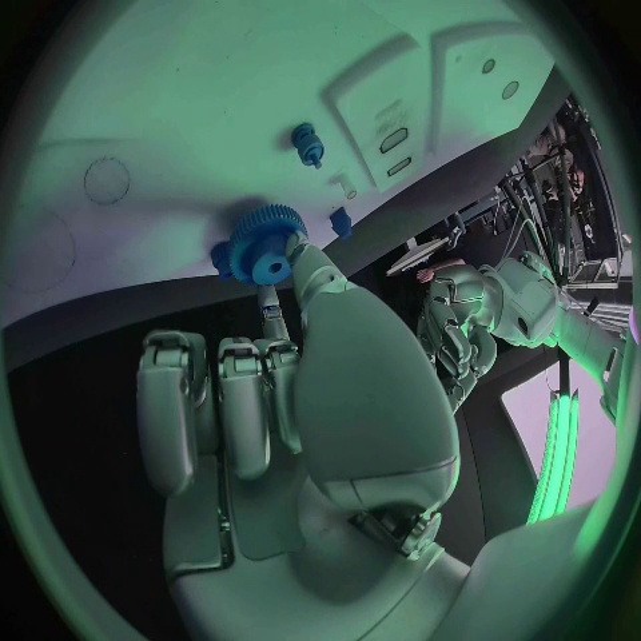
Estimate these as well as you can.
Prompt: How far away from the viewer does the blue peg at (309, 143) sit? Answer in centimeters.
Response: 7.8 cm, roughly.

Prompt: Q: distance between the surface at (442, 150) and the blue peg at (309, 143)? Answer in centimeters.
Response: About 15.4 cm, straight-line.

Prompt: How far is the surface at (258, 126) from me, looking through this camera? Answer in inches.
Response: 2.6 in from the camera.

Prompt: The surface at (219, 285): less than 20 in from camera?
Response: yes

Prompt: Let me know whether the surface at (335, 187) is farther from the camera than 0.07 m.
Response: yes

